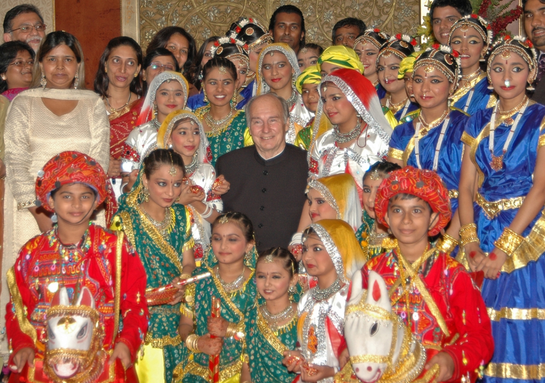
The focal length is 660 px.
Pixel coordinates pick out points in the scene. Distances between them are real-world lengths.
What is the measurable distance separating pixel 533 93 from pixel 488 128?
149 centimetres

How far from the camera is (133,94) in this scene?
5547mm

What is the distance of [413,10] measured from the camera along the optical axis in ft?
25.2

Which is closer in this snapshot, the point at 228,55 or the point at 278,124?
the point at 278,124

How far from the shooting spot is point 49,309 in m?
2.77

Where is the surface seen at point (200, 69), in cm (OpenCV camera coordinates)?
(-68, -116, 623)

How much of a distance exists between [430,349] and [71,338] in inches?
61.5

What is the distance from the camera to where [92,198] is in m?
3.27

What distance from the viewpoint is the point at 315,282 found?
3963 millimetres

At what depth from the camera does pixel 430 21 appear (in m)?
5.65

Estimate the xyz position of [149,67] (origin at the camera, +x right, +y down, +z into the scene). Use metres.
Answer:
(-1.03, -1.03, 5.48)

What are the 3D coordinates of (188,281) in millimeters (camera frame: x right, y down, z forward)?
(-509, 548, 3998)

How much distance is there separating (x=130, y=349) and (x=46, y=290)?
0.52 metres

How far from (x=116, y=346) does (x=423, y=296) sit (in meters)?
1.44

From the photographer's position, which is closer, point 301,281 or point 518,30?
point 301,281

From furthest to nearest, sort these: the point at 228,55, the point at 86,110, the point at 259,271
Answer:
the point at 228,55
the point at 86,110
the point at 259,271

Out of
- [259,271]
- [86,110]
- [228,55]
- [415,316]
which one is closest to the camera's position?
[415,316]

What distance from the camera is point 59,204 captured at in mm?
3209

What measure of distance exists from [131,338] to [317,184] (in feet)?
5.30

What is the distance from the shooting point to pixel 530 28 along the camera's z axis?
5.01m

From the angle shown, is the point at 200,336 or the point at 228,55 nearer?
the point at 200,336

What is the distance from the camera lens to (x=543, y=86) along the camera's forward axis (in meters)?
5.01

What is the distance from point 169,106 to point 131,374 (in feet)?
8.17
